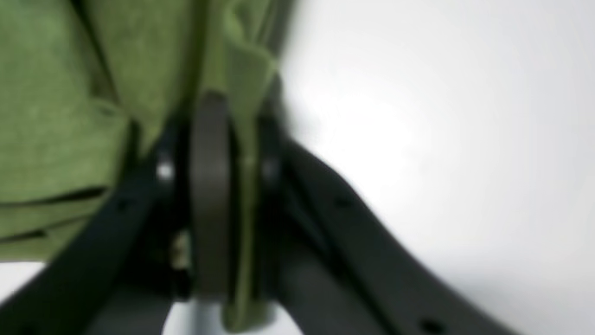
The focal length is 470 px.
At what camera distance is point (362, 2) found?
0.391 ft

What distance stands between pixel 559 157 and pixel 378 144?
38mm

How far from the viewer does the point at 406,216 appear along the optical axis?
115 millimetres

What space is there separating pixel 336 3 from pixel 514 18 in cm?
4.0

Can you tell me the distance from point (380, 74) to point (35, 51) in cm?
9.0

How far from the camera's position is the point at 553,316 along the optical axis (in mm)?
109

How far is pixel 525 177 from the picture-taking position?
11.1cm

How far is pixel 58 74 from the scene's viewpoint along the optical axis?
11.8 centimetres

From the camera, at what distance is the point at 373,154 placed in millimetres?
117

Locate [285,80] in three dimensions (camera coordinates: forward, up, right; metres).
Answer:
(0.119, 0.022, -0.003)

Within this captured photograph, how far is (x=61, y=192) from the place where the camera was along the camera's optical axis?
11.4cm

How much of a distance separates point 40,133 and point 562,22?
0.128 m

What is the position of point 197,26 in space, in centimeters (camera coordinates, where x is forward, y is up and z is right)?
(11.6, 3.5, -2.5)

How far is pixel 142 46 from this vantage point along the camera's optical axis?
0.116m

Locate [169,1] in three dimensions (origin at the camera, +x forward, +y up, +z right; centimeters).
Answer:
(11.5, 4.2, -3.2)

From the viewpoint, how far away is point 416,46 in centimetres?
11.7
